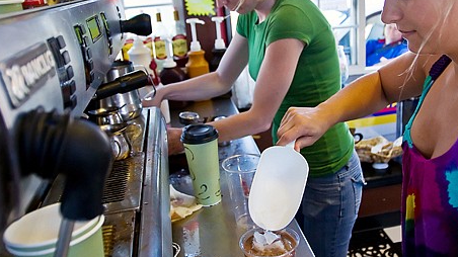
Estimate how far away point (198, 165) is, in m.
1.303
